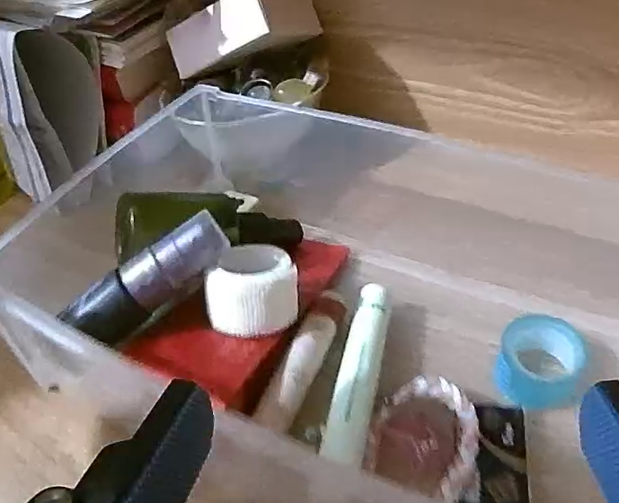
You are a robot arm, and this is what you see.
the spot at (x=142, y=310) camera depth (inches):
8.7
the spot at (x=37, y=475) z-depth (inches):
8.3
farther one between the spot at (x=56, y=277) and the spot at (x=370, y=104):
spot at (x=370, y=104)
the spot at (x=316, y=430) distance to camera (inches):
8.3
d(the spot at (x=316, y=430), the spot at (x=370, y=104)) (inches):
9.5
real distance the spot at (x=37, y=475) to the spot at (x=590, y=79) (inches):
14.3
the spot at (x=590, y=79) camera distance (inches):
11.4
